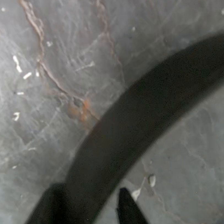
Depth estimate for the point at (151, 38), please.
Close to 10.1 centimeters.

Depth reading at the point at (190, 204)?
I'd say 11.9 centimeters.

Find the depth of the point at (216, 22).
10.0 centimeters or so.

The point at (59, 123) is how far from the camera?
Maybe 10.1 centimeters.

Give the 3D distance separating the point at (167, 33) and the point at (123, 39).
About 2.5 centimeters, straight-line.

Say the depth of the point at (202, 187).
Somewhere near 11.6 centimeters.

